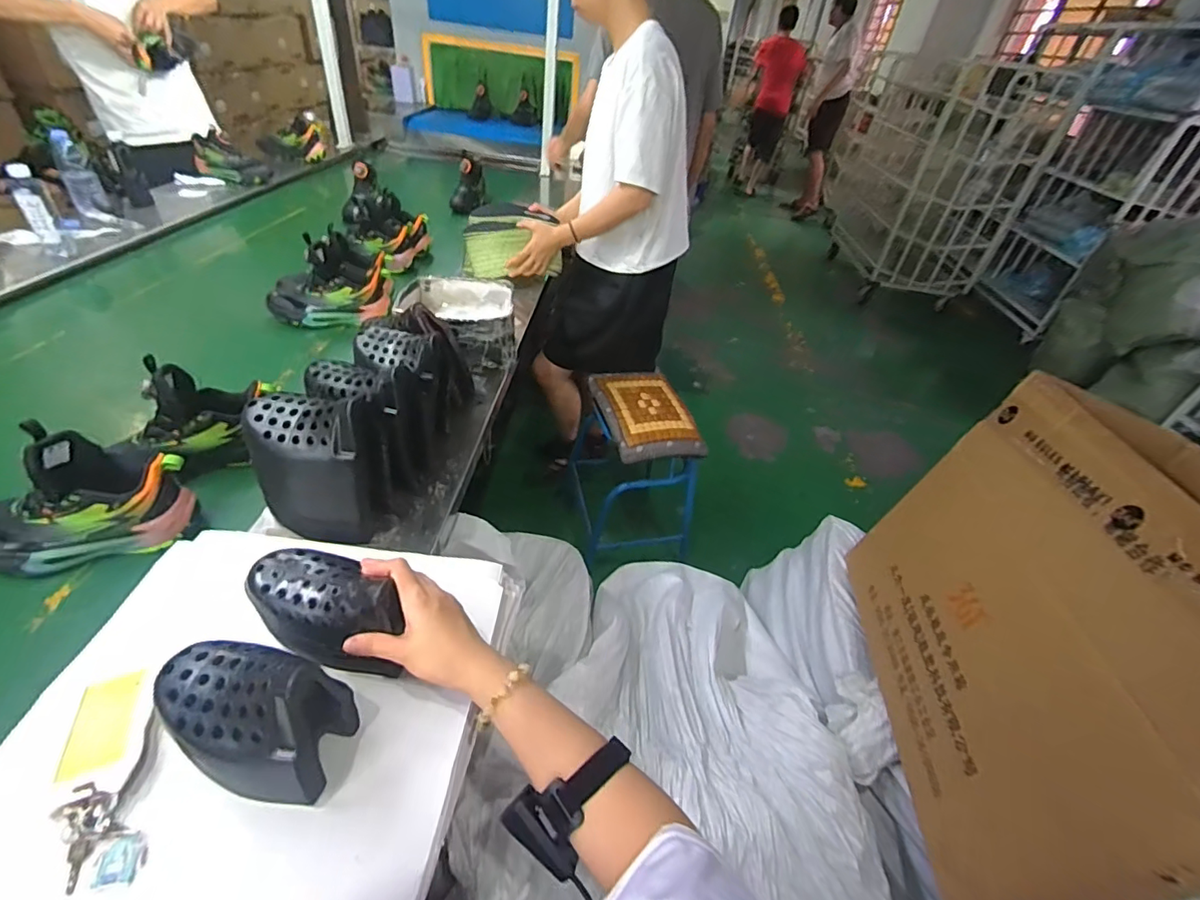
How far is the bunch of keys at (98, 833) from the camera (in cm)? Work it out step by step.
Opposite edges: (91, 782), (111, 888)
True size ≈ 8.2 cm
Size in pixels = √((111 - 91)² + (888 - 782)²) = 108 px
Focal length ≈ 520 px
Depth = focal length · true size / size in pixels = 520 · 8.2 / 108 = 39.5 cm
